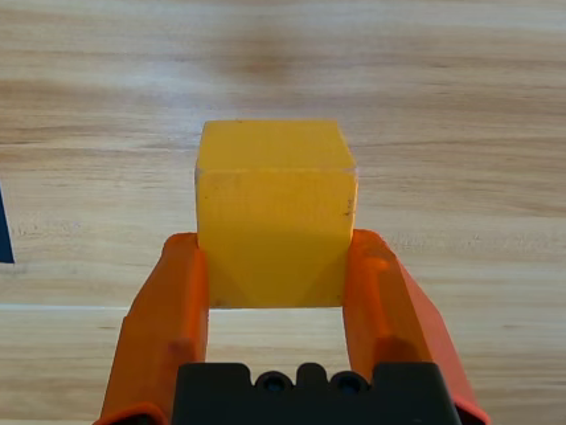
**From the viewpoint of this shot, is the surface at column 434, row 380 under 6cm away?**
no

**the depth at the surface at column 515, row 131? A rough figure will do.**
26cm

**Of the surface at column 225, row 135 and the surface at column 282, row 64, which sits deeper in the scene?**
the surface at column 282, row 64

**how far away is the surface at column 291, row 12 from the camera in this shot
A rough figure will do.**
23cm

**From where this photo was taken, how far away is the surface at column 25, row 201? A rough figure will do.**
26cm

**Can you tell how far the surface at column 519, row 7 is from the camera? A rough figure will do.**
23cm

